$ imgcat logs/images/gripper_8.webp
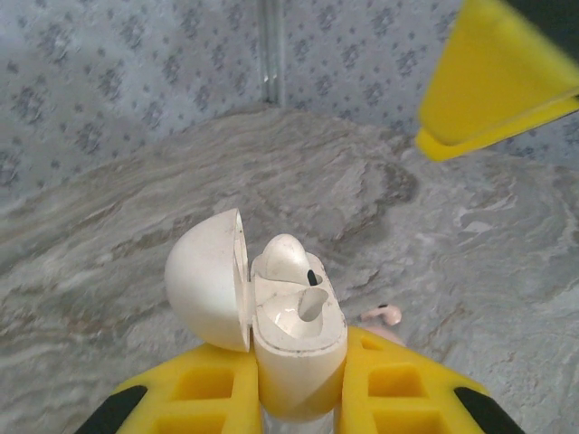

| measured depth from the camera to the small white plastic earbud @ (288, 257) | 9.1 cm. |
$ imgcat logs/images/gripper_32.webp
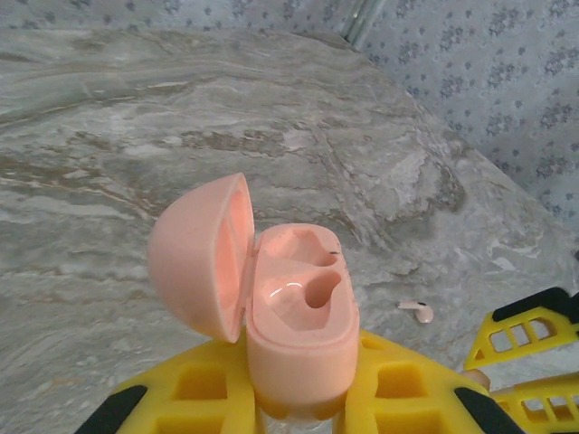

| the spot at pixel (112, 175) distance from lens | 28.9 cm. |
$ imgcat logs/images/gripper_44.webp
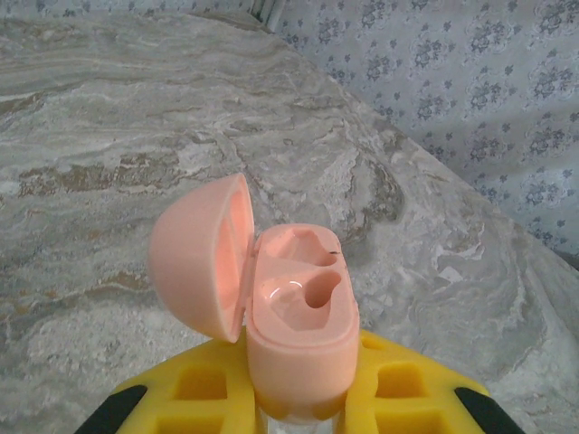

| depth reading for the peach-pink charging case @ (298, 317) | 6.7 cm. |
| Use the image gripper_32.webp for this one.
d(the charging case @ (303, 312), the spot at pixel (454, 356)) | 29.5 cm. |
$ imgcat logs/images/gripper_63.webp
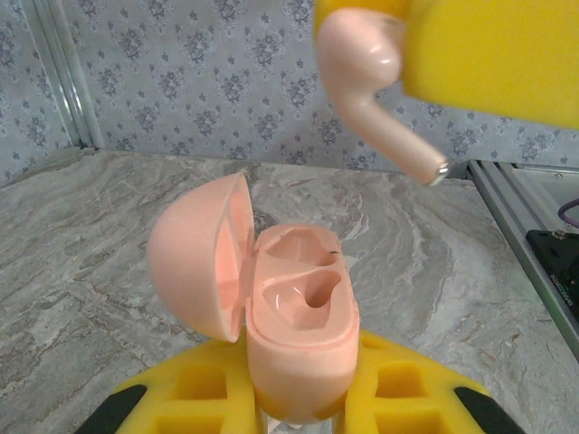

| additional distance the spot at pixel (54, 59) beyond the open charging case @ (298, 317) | 53.6 cm. |
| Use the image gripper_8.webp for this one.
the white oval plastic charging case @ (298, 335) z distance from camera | 7.3 cm. |
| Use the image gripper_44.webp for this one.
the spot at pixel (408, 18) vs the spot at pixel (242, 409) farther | The spot at pixel (408, 18). |
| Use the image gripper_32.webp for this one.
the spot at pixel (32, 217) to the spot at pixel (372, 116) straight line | 45.0 cm. |
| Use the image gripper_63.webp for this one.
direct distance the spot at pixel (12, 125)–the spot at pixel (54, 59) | 14.0 cm. |
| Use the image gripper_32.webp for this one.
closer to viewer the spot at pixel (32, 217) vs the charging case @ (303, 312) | The charging case @ (303, 312). |
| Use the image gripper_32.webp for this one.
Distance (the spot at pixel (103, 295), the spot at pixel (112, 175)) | 10.8 cm. |
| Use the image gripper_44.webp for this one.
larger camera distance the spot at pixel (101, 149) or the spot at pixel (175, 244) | The spot at pixel (101, 149). |
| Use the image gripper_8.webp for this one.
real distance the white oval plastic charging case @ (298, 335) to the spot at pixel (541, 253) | 38.4 cm. |
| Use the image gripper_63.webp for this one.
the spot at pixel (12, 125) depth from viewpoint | 55.3 cm. |
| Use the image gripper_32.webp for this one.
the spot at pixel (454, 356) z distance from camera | 30.7 cm. |
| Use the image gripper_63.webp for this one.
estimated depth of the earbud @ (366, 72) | 5.4 cm. |
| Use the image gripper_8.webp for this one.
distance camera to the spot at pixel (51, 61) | 45.8 cm. |
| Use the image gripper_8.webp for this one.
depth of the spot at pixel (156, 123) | 61.8 cm. |
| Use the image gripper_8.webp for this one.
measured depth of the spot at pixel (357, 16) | 65.9 cm. |
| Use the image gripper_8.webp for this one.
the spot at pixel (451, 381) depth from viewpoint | 6.3 cm. |
